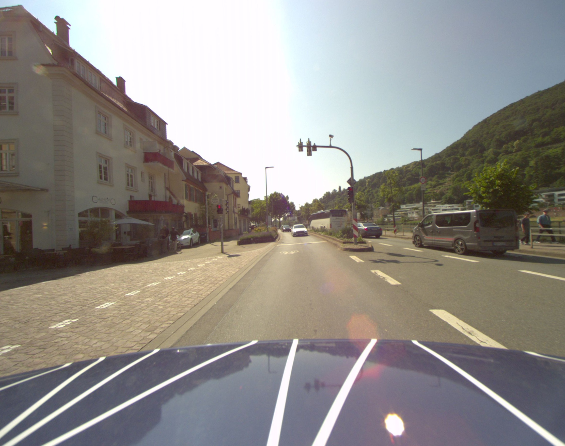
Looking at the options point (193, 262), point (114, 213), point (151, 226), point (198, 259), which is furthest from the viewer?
point (114, 213)

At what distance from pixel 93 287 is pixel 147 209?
527 inches

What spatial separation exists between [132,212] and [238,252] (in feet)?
33.4

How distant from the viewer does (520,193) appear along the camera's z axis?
501 inches

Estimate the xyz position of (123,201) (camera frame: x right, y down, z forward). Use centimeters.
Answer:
(-1204, -161, 1845)

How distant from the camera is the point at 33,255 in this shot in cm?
1301

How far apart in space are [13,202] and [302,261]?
1642 centimetres

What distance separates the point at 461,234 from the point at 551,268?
9.24 feet

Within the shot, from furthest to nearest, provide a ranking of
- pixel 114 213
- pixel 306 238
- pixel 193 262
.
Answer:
1. pixel 306 238
2. pixel 114 213
3. pixel 193 262

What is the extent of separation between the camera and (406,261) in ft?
29.5

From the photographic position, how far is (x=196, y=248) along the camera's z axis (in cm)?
1941

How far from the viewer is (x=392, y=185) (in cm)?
2566

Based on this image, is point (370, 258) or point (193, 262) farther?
point (193, 262)

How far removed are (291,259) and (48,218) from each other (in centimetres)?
1393

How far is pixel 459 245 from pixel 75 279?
15031 mm

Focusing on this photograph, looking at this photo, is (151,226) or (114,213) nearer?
(151,226)

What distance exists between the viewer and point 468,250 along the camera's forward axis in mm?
9041

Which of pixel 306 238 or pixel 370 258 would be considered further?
pixel 306 238

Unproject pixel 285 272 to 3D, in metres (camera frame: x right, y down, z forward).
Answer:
(0.13, 1.66, 7.68)

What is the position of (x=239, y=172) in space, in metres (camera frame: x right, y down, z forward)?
(-10.30, -12.29, 57.53)

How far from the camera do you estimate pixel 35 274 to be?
34.8 ft

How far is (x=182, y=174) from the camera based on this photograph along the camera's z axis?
25.5m

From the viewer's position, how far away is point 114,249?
12.6 meters
